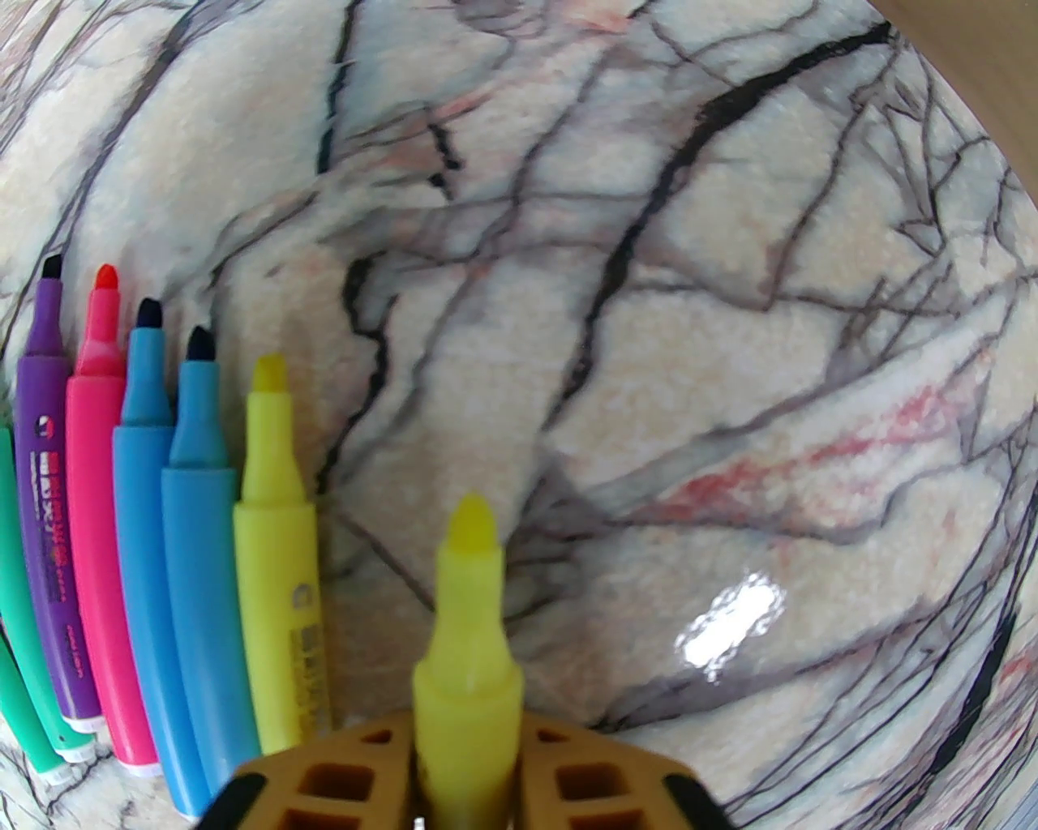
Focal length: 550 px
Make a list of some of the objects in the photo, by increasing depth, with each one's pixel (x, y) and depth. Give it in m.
blue highlighter: [199, 485]; 0.087 m
blue highlighter: [142, 442]; 0.088 m
pink highlighter: [96, 389]; 0.092 m
purple highlighter: [44, 369]; 0.096 m

